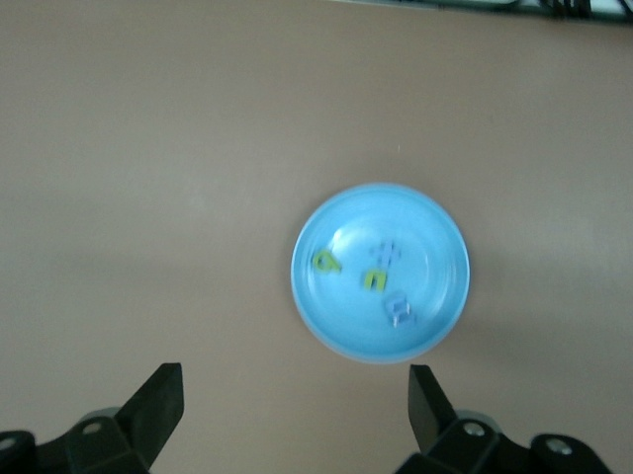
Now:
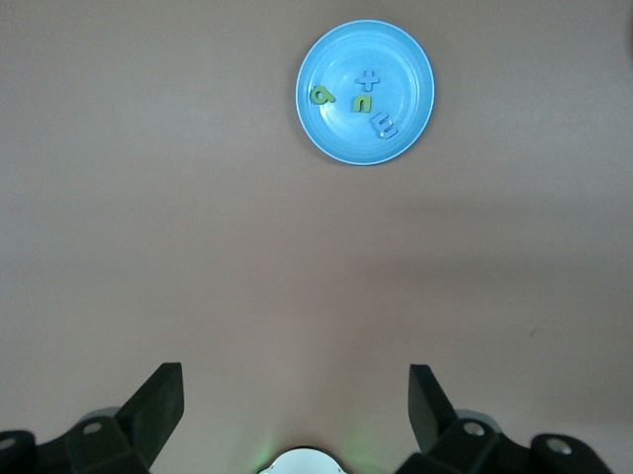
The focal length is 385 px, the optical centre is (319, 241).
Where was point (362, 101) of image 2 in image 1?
[375, 278]
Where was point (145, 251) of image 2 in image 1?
[77, 409]
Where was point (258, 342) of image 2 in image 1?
out of view
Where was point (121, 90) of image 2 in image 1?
[89, 215]
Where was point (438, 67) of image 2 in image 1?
[477, 251]
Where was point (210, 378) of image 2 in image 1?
out of view
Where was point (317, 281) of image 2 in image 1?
out of view
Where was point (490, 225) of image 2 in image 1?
hidden
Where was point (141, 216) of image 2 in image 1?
[81, 365]
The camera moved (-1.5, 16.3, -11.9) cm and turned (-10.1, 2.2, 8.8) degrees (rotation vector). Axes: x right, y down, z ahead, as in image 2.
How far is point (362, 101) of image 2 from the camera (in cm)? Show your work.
In image 1: (375, 278)
Lens distortion: small
With the camera's turn undone = (375, 278) rotated by (10.1, -2.2, -8.8) degrees = (360, 202)
Parallax in y = 202 - 101 = 101 px
Pixels from centre = 202 - 241 = -39 px
Depth = (focal length × move down - pixels from centre × move ahead) / parallax = (385 × 16.3 - (-39) × (-11.9)) / 101 = (6275.5 - 464.1) / 101 = 5811.4 / 101 = 57.5 cm
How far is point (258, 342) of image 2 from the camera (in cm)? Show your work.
In image 1: out of view, so can't triangulate
Estimated depth ≈ 67.0 cm
